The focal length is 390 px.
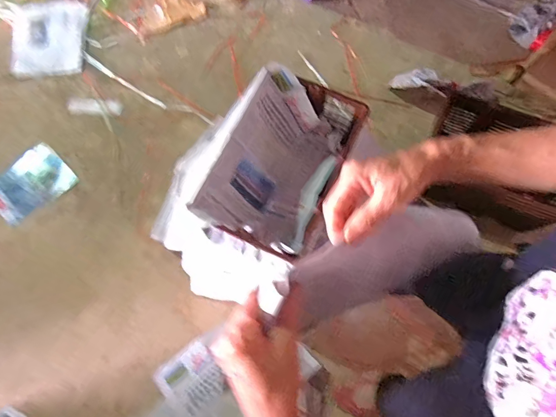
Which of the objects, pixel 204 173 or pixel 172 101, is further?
pixel 172 101

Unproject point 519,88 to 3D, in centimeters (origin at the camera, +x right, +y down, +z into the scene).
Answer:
(87.9, -43.5, 136.0)

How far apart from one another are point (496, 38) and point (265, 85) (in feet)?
3.976

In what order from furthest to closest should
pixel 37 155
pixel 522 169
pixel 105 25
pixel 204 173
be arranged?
pixel 105 25, pixel 37 155, pixel 204 173, pixel 522 169

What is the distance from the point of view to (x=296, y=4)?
64.30 inches

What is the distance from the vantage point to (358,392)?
3.636ft

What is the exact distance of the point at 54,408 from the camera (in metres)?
1.125

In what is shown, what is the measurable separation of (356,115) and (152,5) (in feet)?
3.754

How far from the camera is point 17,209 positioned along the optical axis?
53.05 inches

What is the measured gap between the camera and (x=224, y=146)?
94.4 cm

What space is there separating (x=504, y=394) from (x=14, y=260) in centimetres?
142.3

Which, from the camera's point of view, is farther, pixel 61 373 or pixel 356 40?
pixel 356 40

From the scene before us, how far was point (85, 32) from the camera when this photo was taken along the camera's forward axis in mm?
1595

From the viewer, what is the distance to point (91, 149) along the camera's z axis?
1.443 meters

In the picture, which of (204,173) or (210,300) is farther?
(210,300)

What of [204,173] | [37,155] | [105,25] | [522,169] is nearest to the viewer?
[522,169]

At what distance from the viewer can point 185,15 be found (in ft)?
5.261

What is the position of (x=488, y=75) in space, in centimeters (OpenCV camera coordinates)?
(81.0, -51.2, 144.1)

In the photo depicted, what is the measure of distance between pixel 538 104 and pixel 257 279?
119.3 centimetres

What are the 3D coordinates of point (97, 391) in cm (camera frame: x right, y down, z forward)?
(-50.1, 50.6, 113.0)

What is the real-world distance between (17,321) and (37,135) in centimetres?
66.2

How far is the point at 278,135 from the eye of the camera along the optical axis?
1.071m

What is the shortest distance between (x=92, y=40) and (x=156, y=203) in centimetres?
75.8
